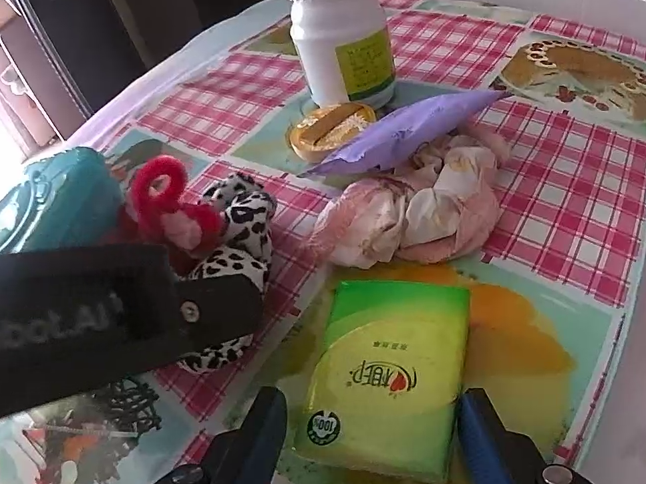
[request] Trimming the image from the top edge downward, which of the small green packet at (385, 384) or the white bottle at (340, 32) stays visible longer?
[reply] The small green packet.
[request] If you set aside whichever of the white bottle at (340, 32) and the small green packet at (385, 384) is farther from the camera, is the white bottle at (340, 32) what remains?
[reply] No.
